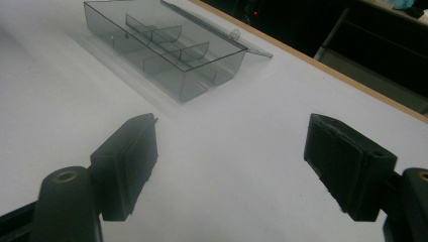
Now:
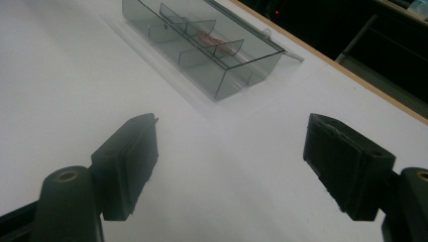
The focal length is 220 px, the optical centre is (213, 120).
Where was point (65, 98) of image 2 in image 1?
[27, 113]
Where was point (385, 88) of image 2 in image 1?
[366, 76]
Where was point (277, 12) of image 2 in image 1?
[255, 13]
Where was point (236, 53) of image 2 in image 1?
[204, 55]
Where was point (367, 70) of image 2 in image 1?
[347, 60]
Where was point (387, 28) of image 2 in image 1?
[360, 19]
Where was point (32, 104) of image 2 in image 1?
out of view
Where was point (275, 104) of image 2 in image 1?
[242, 100]
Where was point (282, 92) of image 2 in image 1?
[250, 88]
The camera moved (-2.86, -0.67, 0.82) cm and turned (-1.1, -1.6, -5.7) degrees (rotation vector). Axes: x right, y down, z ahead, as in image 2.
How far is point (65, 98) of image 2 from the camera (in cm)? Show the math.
Match in image 1: (27, 113)
Lens distortion: small
Without the rotation = (27, 113) rotated by (1.1, 1.6, 5.7) degrees = (39, 91)
Disparity in x = 39 - 65 = -26 px
Pixels from centre = 39 - 213 = -174 px
Depth = (focal length * move right - pixels from centre * move ahead) / disparity = (220 * (-2.86) - (-174) * 0.82) / (-26) = (-629.2 - (-142.68)) / (-26) = -486.52 / (-26) = 18.7 cm
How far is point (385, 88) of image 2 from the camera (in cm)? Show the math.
Match in image 1: (366, 76)
Lens distortion: small
Without the rotation = (366, 76) rotated by (1.1, 1.6, 5.7) degrees = (380, 87)
Disparity in x = 380 - 385 = -5 px, too small to triangulate
Estimated depth: about 143.7 cm
